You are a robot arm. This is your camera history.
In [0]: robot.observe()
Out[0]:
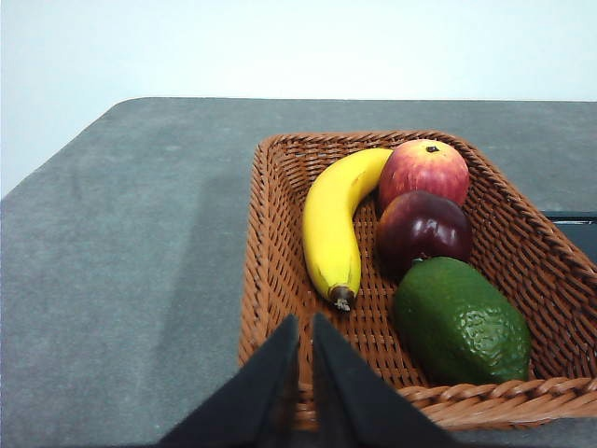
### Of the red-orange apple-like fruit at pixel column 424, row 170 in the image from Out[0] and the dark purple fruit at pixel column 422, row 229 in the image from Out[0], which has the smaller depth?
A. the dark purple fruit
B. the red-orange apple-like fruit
A

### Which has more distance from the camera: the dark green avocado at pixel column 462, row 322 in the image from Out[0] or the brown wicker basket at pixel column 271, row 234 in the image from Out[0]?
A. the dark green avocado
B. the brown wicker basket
B

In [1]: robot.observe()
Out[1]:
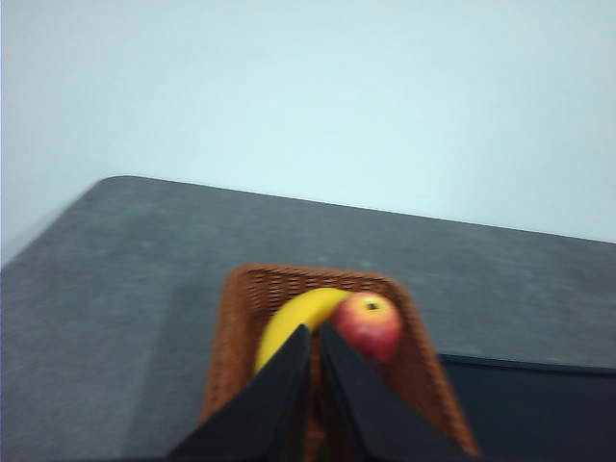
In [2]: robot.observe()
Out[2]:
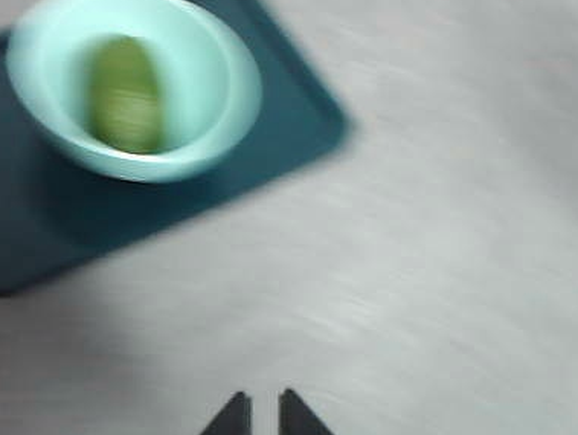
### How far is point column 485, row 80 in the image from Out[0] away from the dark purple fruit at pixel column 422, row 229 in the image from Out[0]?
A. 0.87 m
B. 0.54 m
B

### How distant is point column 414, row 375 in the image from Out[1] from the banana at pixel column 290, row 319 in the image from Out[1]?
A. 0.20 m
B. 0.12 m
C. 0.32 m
B

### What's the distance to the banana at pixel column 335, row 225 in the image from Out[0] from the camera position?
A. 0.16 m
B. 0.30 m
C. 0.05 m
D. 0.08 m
B

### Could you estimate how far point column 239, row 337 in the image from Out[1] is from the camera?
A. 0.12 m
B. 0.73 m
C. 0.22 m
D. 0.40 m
D

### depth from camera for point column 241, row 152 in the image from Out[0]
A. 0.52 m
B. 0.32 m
A

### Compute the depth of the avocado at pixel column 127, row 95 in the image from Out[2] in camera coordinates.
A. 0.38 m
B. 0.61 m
A

